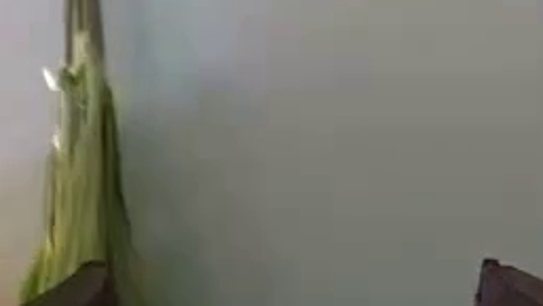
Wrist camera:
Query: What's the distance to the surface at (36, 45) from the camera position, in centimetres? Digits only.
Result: 17.3
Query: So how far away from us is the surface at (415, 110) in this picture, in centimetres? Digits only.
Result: 15.3
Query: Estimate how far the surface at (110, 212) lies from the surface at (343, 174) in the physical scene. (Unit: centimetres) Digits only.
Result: 5.5
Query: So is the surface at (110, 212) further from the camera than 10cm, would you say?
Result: yes
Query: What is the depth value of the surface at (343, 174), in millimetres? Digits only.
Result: 154
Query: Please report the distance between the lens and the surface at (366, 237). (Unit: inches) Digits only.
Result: 5.9
